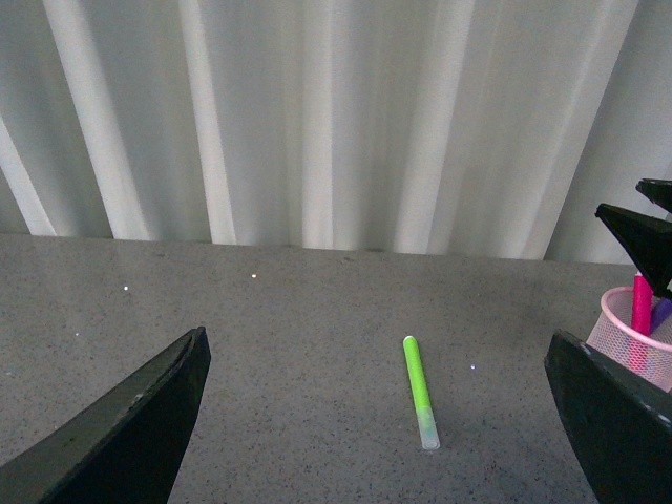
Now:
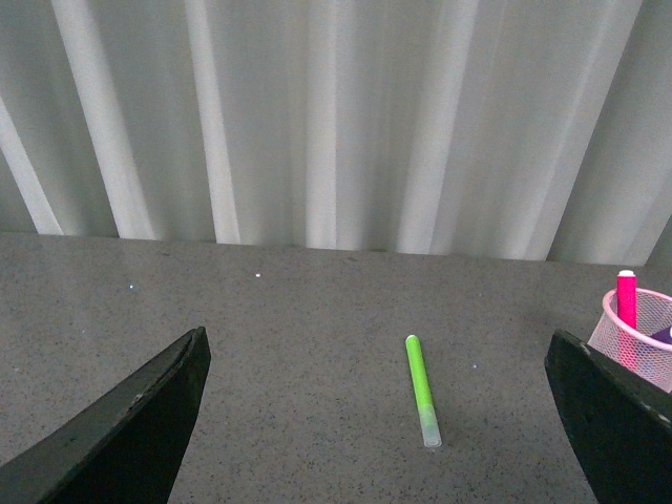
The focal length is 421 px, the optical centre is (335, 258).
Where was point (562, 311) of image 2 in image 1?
[560, 310]
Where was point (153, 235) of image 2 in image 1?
[148, 236]
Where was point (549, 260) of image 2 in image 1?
[547, 260]
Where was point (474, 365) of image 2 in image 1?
[472, 366]
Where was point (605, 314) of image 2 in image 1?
[603, 313]
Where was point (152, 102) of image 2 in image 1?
[146, 101]
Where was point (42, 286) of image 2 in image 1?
[35, 288]
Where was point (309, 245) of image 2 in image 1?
[305, 245]
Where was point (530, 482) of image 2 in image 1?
[530, 484]
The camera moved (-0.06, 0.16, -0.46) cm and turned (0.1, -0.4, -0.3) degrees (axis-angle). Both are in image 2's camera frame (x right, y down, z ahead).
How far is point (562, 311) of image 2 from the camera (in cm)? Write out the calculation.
Match in image 1: (560, 310)
Lens distortion: small
Corrected for the turn = (560, 310) rotated by (-0.1, 0.4, 0.3) degrees = (564, 312)
Parallax in x = 564 - 562 = 2 px, too small to triangulate
Depth by eye: about 54.9 cm
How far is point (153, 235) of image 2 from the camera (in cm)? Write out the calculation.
Match in image 1: (148, 236)
Lens distortion: small
Corrected for the turn = (148, 236) rotated by (-0.1, 0.4, 0.3) degrees = (152, 236)
Parallax in x = 152 - 153 = -1 px, too small to triangulate
Depth by eye: about 67.3 cm
